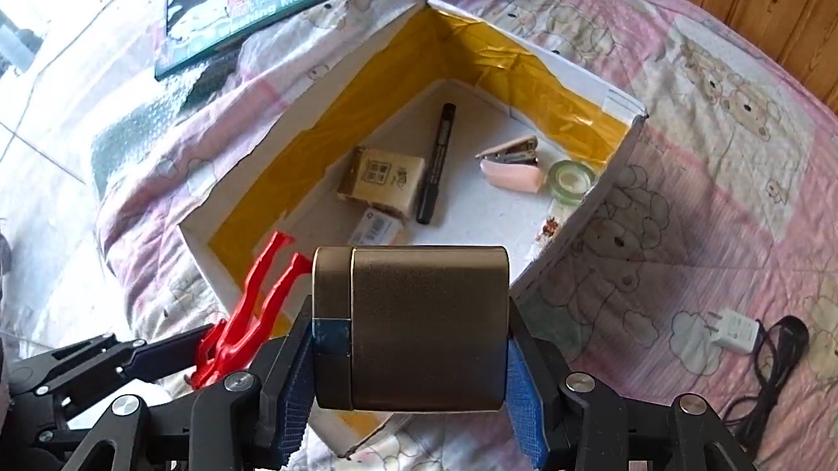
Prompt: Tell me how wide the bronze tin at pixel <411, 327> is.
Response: 0.051 m

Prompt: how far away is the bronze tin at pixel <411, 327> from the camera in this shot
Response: 0.098 m

